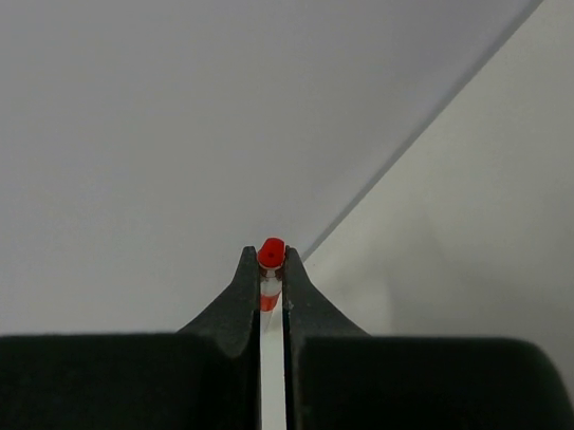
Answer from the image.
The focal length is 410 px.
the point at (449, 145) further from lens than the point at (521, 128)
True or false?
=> True
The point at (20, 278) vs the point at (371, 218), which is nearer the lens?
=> The point at (371, 218)
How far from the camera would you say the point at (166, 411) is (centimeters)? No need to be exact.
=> 3 cm
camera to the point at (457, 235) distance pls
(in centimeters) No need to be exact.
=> 15 cm
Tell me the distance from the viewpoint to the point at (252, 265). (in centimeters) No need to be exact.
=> 13 cm
